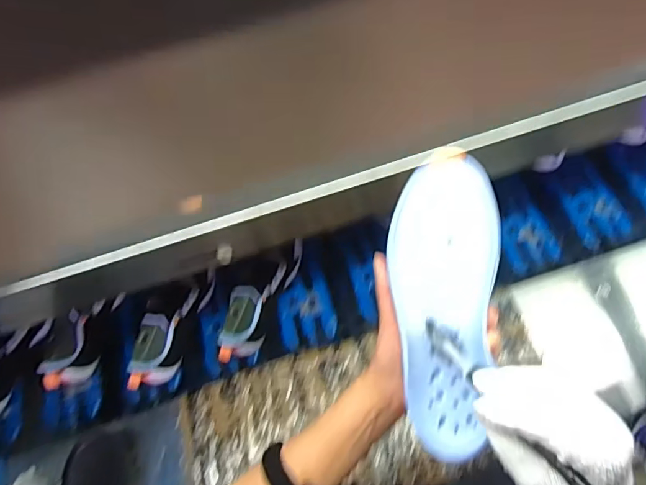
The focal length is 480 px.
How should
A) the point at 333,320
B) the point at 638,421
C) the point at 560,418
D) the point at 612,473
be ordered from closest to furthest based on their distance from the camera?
the point at 612,473 → the point at 560,418 → the point at 638,421 → the point at 333,320

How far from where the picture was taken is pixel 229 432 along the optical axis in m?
0.759

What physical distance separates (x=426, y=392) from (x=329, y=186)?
211mm

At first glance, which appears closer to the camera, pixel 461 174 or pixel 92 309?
pixel 461 174

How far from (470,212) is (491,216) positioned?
0.061 feet

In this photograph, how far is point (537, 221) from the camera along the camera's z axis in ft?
2.759

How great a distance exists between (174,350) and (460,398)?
0.560 meters

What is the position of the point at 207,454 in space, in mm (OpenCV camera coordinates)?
(-173, 324, 754)

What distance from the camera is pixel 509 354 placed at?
723mm

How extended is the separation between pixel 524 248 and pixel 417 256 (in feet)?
1.603

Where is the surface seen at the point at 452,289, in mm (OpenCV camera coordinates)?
(113, 41, 404)

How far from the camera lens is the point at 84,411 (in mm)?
864

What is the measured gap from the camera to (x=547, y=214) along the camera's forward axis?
849 millimetres

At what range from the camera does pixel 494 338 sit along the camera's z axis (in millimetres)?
375

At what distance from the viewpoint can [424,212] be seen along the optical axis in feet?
1.335

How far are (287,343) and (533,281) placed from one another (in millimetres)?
441

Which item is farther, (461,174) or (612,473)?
(461,174)

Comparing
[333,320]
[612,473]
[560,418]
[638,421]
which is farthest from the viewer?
[333,320]

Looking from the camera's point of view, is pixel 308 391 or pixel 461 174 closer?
pixel 461 174

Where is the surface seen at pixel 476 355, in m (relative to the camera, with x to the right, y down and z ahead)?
(0.129, 0.095, 0.390)

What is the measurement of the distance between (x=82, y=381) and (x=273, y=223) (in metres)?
0.414

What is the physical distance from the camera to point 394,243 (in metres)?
0.415

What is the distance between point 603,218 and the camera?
80.7cm
